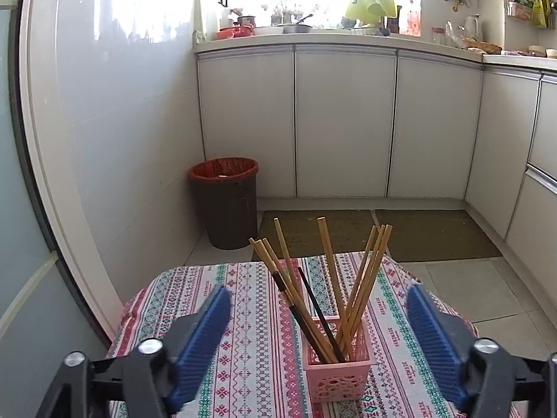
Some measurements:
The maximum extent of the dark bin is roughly 375 mm.
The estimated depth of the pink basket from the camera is 278 mm.
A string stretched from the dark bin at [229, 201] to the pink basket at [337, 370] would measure 814 mm.
